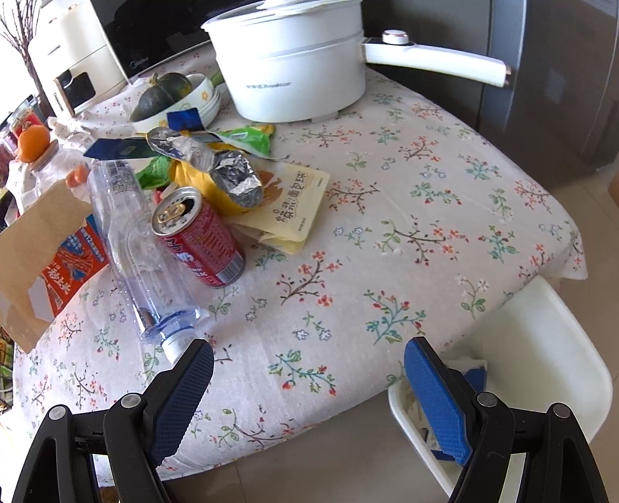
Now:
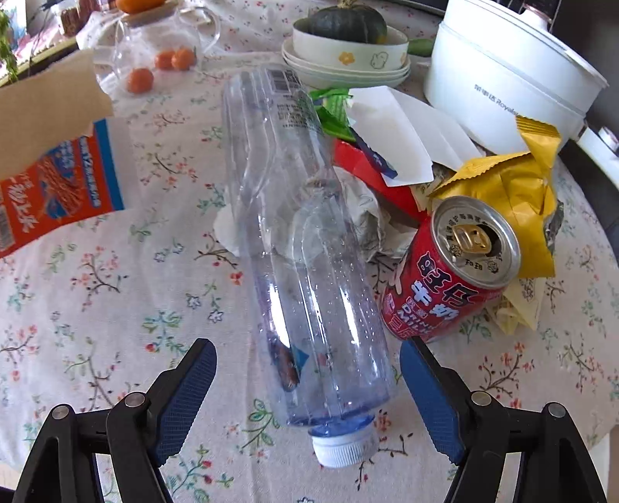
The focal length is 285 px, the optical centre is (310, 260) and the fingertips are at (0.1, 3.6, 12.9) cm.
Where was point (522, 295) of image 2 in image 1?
[275, 220]
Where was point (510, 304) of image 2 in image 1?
[263, 231]
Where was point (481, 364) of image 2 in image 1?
[279, 281]
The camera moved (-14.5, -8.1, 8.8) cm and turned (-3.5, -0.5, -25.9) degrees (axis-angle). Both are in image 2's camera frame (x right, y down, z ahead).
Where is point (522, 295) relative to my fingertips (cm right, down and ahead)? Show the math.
Same point in image 1: (275, 220)
Lens distortion: too large to triangulate
Depth by eye ~ 15.6 cm
Right of the camera ~ 14.6 cm
Down from the camera ~ 2.5 cm
From the fingertips = (right, down, depth) - fingertips = (14.6, 2.5, 15.6) - (0.1, 3.6, 12.9) = (14.5, -1.1, 2.7) cm
If I closed now, would that point be between the fingertips? no
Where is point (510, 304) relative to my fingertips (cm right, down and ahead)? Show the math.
Same point in image 1: (263, 231)
Lens distortion: too large to triangulate
Depth by eye ~ 15.6 cm
Right of the camera ~ 13.4 cm
Down from the camera ~ 3.0 cm
From the fingertips = (right, down, depth) - fingertips = (13.4, 3.0, 15.6) - (0.1, 3.6, 12.9) = (13.3, -0.6, 2.7) cm
If I closed now, would that point be between the fingertips? no
